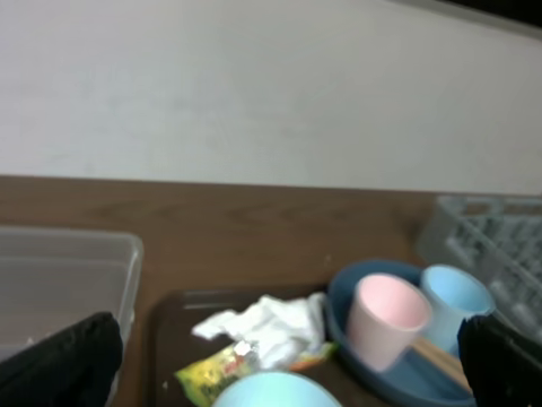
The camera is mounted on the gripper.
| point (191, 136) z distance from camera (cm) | 63.5 |
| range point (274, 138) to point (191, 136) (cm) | 15.0 |
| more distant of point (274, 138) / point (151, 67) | point (274, 138) |
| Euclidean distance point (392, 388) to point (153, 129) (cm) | 50.7 |
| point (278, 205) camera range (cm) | 67.2 |
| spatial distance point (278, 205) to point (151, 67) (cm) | 30.5 |
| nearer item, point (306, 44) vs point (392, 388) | point (392, 388) |
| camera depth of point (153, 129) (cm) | 61.2 |
